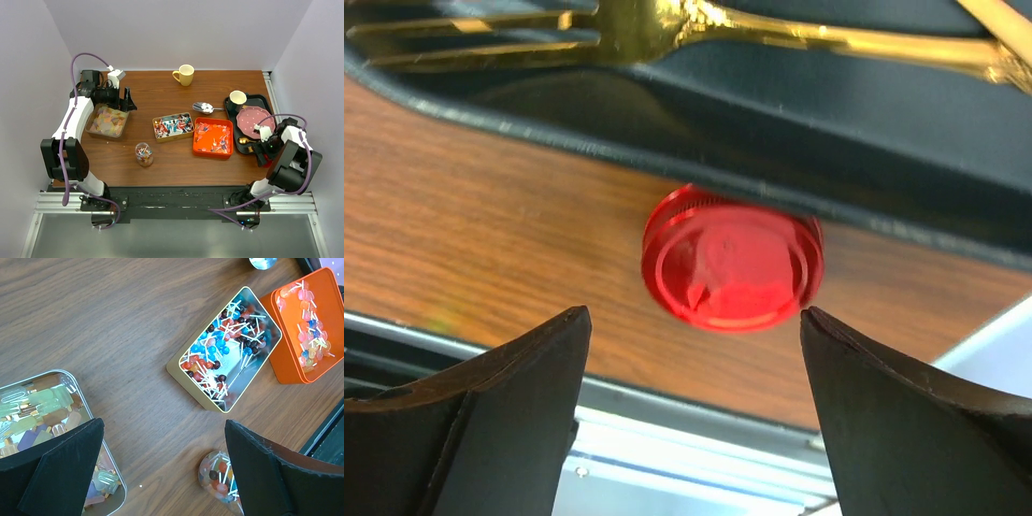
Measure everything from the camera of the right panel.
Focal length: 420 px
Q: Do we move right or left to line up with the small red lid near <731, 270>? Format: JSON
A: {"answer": "right"}
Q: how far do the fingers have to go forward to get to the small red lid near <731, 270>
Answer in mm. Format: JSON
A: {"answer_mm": 11}
